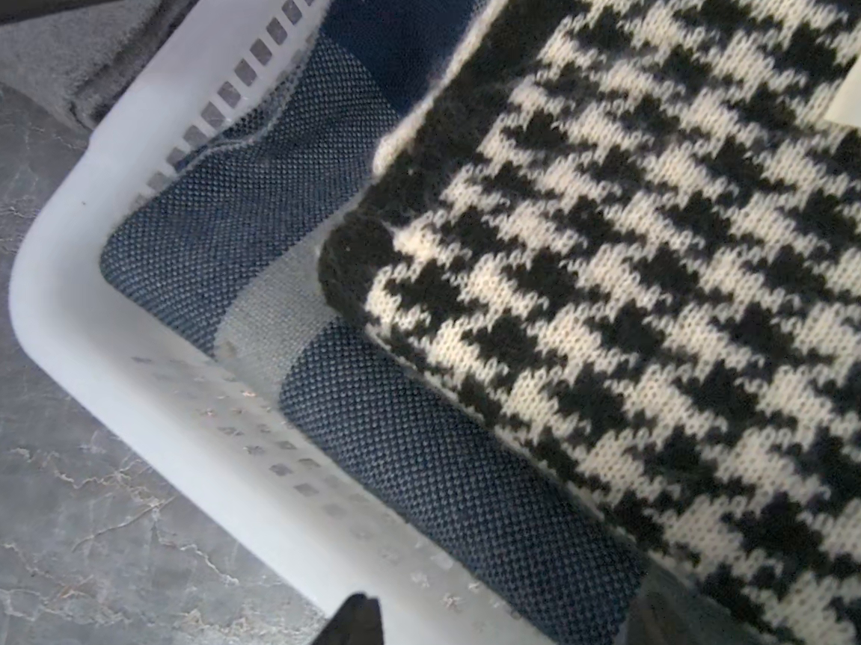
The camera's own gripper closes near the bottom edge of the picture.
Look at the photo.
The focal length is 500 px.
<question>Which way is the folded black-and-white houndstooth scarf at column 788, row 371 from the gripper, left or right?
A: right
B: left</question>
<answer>A</answer>
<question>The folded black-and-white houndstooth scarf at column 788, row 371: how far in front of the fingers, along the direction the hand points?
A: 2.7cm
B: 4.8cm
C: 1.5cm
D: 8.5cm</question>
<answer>B</answer>
